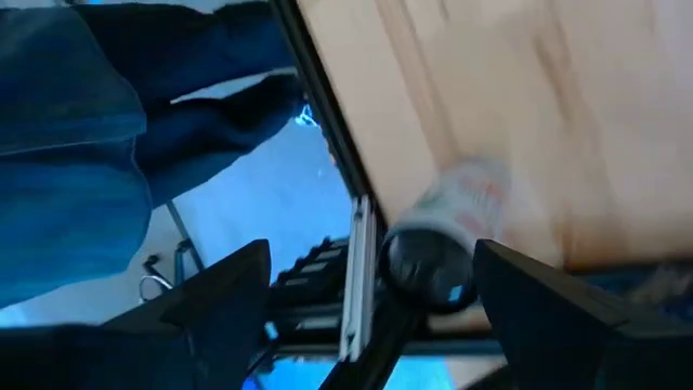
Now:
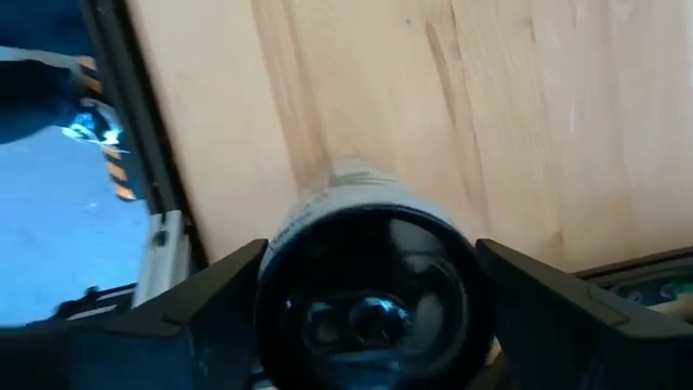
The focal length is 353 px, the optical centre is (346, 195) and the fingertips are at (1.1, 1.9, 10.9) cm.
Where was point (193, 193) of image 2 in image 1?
[372, 181]
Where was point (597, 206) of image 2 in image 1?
out of view
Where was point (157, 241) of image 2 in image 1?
[357, 215]
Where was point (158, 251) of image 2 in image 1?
[358, 223]
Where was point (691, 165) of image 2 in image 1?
out of view
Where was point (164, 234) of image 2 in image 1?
[360, 211]
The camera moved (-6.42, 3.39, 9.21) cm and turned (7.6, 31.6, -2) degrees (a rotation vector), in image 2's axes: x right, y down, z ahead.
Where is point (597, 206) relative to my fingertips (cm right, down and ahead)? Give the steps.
Match in image 1: out of view, so can't triangulate
Estimated depth: about 23.4 cm
Right of the camera: about 16.9 cm
Down from the camera: about 0.7 cm
From the fingertips = (right, down, depth) - fingertips = (16.9, 0.7, 23.4) - (1.1, 1.9, 10.9) = (15.8, -1.2, 12.5) cm
Between the fingers? no
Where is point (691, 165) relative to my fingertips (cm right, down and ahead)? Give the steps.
Match in image 1: out of view, so can't triangulate
Estimated depth: about 23.1 cm
Right of the camera: about 22.9 cm
Down from the camera: about -2.0 cm
From the fingertips = (right, down, depth) - fingertips = (22.9, -2.0, 23.1) - (1.1, 1.9, 10.9) = (21.8, -3.9, 12.2) cm
Between the fingers? no
